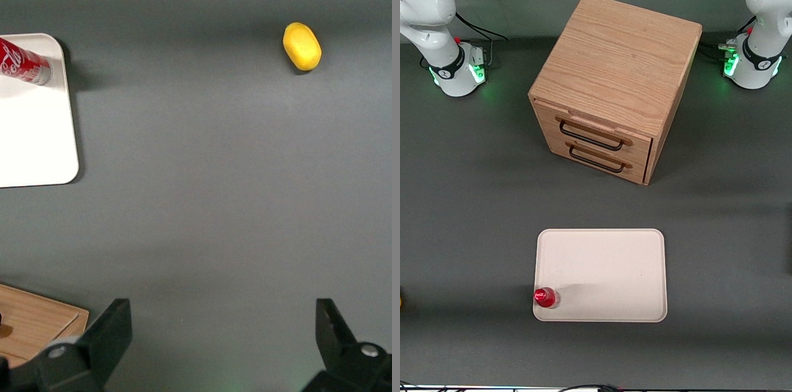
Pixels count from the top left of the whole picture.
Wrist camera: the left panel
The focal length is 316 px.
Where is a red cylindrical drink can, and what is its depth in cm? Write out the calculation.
Location: (12, 59)
Edge pixels: (6, 75), (16, 46)
Span in pixels = sqrt((16 - 6)^2 + (75 - 46)^2) = 31 px
True span: about 4.8 cm
Distance from the camera = focal length * true span / span in pixels = 316 * 4.8 / 31 = 48.9 cm
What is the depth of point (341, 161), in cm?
60.9
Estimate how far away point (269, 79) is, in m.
0.582
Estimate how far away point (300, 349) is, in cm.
67.2
